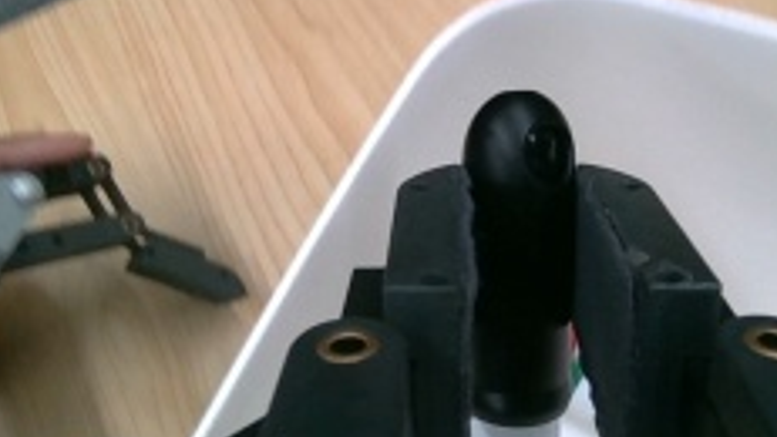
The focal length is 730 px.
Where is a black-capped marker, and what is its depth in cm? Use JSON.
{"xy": [519, 189], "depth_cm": 9.6}
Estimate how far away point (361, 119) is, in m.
0.32
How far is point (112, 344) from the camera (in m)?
0.28
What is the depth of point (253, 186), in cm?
30.5
